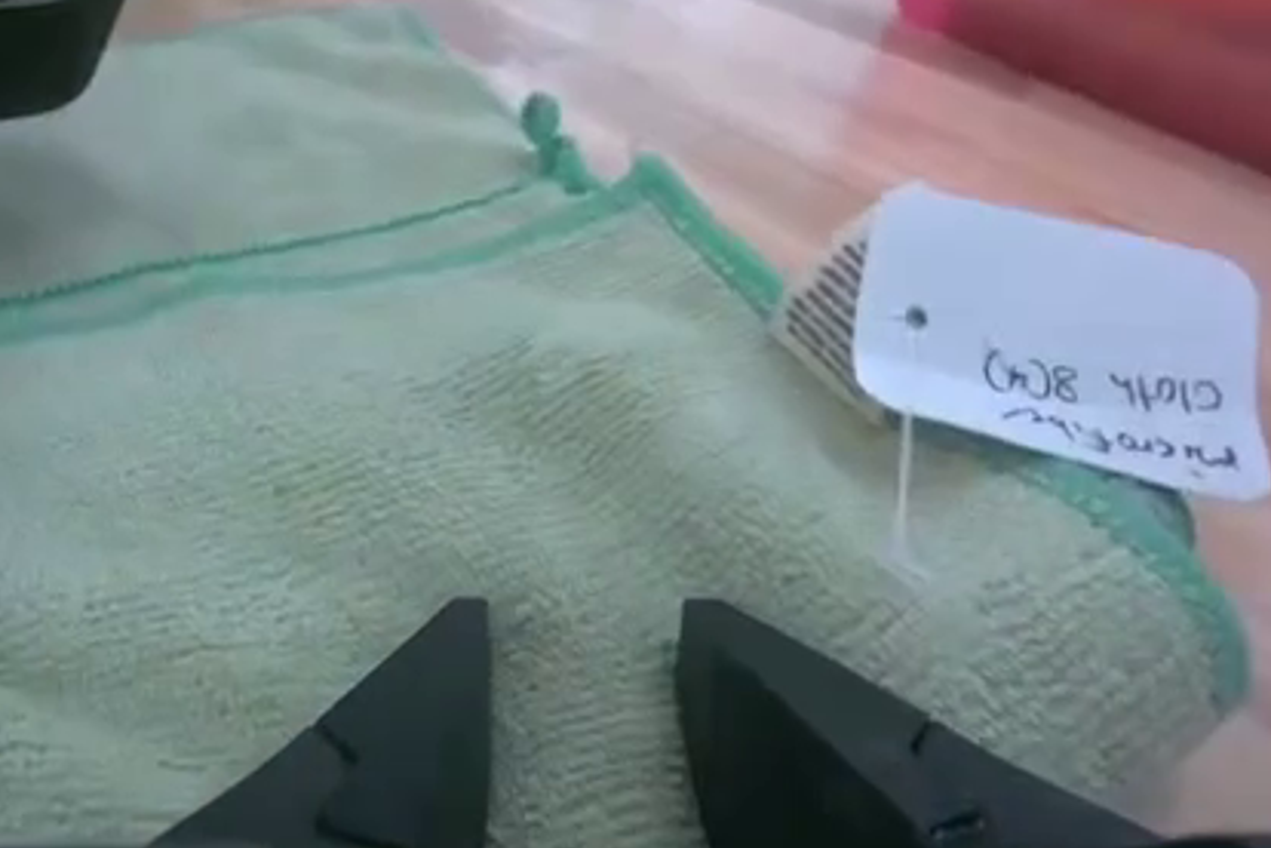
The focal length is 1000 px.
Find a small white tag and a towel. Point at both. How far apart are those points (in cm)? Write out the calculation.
Small white tag: pixel (1057, 333), depth ≈ 13.2 cm
Towel: pixel (225, 447), depth ≈ 13.3 cm
Offset in the image plane ≈ 11.2 cm
Depth offset = 13.3 - 13.2 = 0.1 cm
Total distance = sqrt(offset in the image plane^2 + depth offset^2) = sqrt(11.2^2 + 0.1^2) = 11.2 cm
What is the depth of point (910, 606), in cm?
11.0
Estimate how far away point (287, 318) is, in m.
0.160
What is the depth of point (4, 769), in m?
0.097
